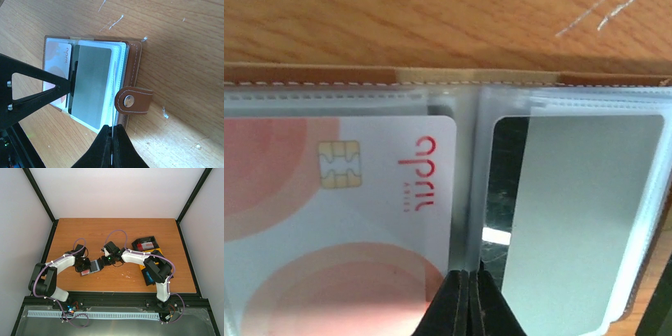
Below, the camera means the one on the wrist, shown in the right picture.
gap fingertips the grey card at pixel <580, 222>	0.040 metres
